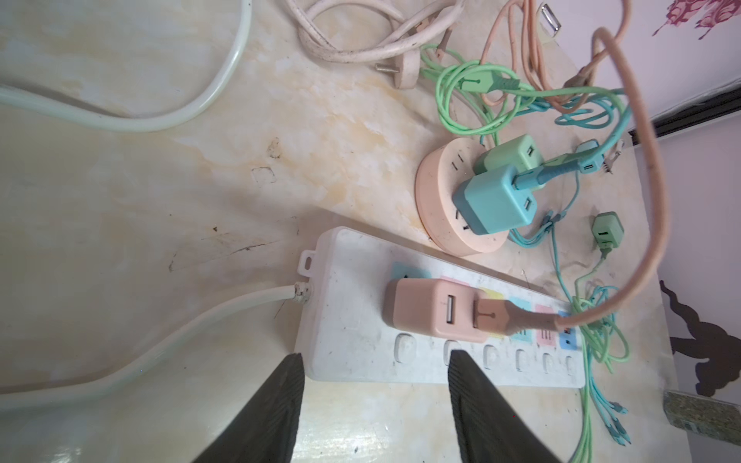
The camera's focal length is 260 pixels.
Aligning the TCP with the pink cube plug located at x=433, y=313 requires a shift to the right.
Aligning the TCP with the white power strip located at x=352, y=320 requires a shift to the left.
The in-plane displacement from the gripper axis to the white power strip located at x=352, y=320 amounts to 0.011 meters left and 0.026 meters down.
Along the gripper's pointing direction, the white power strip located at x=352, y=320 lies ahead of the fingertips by 0.046 meters.
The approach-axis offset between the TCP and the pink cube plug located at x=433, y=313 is 0.030 meters.
